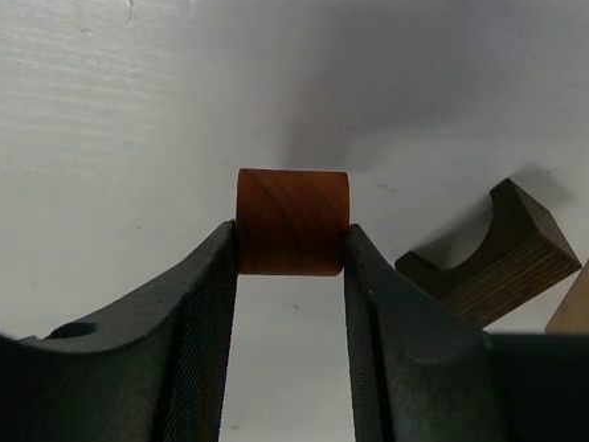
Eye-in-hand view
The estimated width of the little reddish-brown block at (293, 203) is 1.2 inches.
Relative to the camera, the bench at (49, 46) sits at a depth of 6.0 inches.
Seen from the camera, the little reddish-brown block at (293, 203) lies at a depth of 5.5 inches.
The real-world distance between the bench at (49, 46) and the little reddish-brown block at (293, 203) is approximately 3.4 inches.
